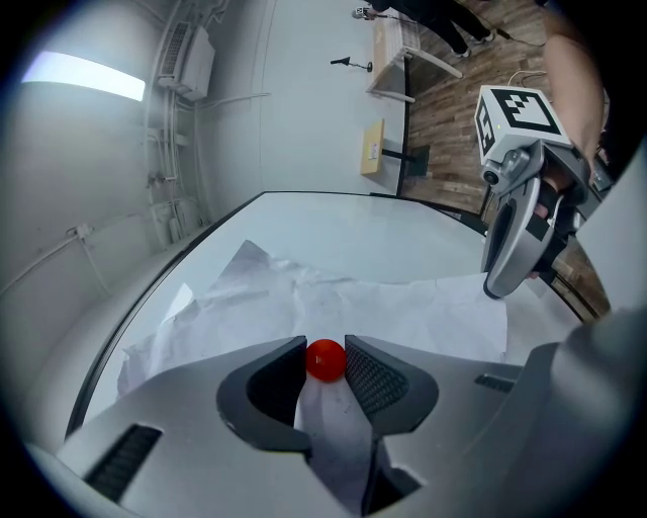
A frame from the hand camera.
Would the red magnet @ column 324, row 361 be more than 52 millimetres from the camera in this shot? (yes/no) yes
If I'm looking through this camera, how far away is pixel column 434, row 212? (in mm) 605 millimetres
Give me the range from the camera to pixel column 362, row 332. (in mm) 126 millimetres
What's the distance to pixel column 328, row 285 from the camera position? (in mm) 173 millimetres
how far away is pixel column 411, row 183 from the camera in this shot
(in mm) 1857 millimetres
